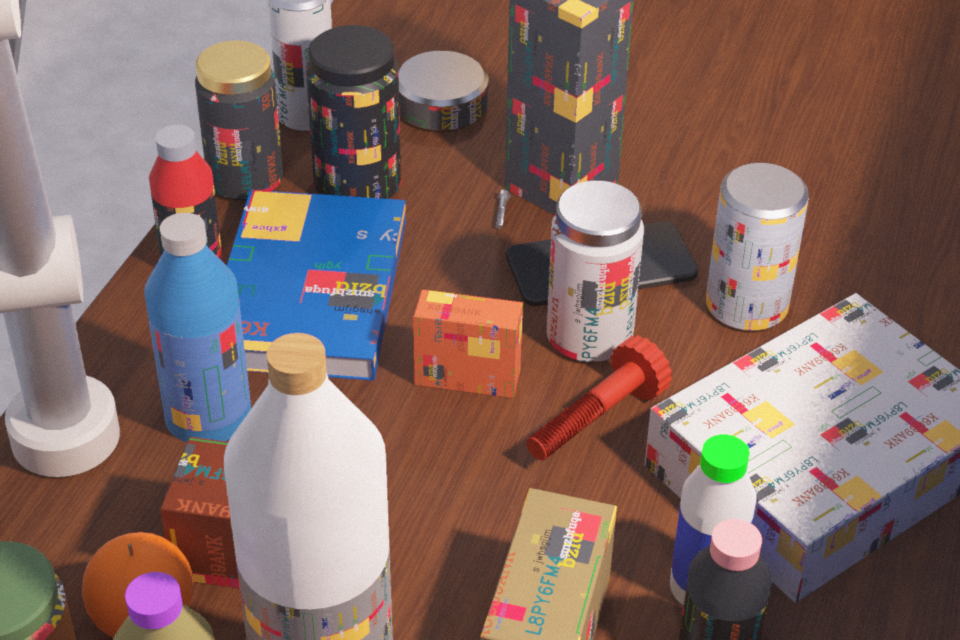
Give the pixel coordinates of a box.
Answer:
(467, 343)

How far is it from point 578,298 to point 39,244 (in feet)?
1.310

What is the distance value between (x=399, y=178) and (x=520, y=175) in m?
0.103

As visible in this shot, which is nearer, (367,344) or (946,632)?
(946,632)

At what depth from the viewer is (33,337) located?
1.164 meters

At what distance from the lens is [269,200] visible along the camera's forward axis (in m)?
1.437

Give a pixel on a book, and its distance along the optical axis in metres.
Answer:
[317,275], 1.369 metres

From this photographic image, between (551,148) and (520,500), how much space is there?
1.088 feet

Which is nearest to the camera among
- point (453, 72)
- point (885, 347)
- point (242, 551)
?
point (242, 551)

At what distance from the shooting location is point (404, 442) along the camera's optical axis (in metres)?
1.269

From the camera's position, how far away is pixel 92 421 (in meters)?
1.233

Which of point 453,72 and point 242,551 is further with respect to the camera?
point 453,72

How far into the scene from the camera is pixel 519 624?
105.6 centimetres

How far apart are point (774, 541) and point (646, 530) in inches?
3.86

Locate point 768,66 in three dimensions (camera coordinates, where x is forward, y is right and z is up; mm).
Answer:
(1629, 272, 239)

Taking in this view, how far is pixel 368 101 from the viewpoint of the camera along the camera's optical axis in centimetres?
138.7

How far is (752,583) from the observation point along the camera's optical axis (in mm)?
1055

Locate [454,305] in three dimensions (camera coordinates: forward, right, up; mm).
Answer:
(1272, -19, 11)

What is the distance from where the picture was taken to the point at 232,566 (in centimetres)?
115.2
